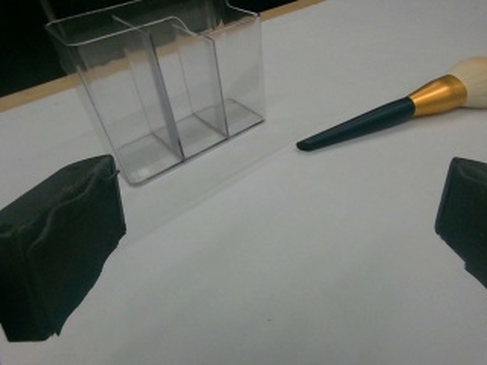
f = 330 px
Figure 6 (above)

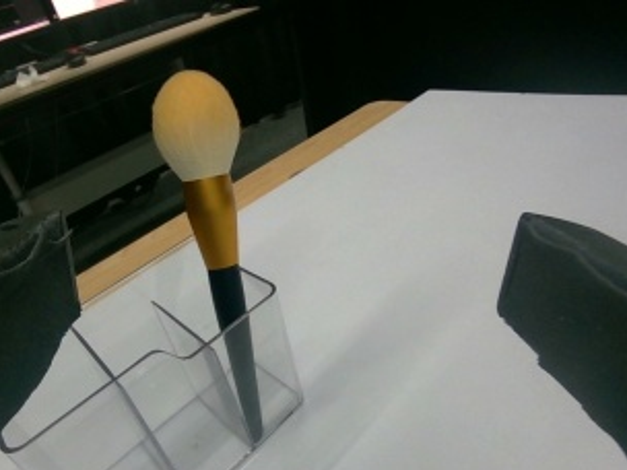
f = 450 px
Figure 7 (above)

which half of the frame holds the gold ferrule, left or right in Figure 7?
left
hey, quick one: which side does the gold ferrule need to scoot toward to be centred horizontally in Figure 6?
left
